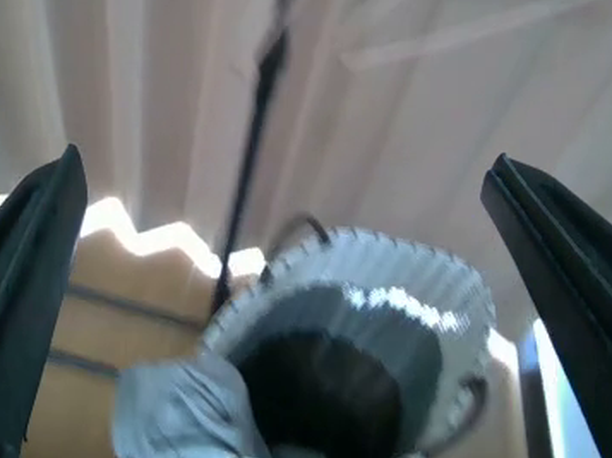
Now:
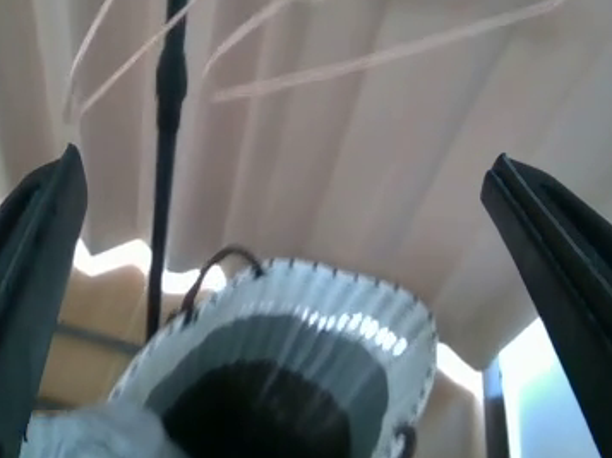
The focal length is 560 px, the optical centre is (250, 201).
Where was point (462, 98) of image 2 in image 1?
[510, 80]
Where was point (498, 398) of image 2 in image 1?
[534, 372]
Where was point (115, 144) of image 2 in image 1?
[174, 126]
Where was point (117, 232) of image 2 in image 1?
[164, 213]
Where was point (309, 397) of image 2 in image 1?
[358, 365]
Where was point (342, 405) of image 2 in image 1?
[392, 372]
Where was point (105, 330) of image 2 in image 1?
[158, 305]
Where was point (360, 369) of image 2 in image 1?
[410, 338]
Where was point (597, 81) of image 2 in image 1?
out of view
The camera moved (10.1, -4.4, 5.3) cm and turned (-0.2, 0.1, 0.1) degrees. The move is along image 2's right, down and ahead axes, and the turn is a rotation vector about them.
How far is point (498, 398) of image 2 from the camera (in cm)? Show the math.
Same point in image 1: (534, 372)
Lens distortion: small
Without the rotation = (534, 372) rotated by (0.2, -0.1, -0.1) degrees = (533, 369)
Disparity in x = 533 - 498 = 35 px
Pixels from centre = 533 - 250 = 283 px
Depth = (focal length * move right - pixels from centre * move ahead) / disparity = (560 * 10.1 - 283 * 5.3) / 35 = (5656 - 1499.9) / 35 = 4156.1 / 35 = 118.7 cm
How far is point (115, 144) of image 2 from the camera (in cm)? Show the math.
Same point in image 1: (174, 126)
Lens distortion: small
Without the rotation = (174, 126) rotated by (0.2, -0.1, -0.1) degrees = (173, 124)
Disparity in x = 173 - 115 = 58 px
Pixels from centre = 173 - 250 = -77 px
Depth = (focal length * move right - pixels from centre * move ahead) / disparity = (560 * 10.1 - (-77) * 5.3) / 58 = (5656 - (-408.1)) / 58 = 6064.1 / 58 = 104.6 cm
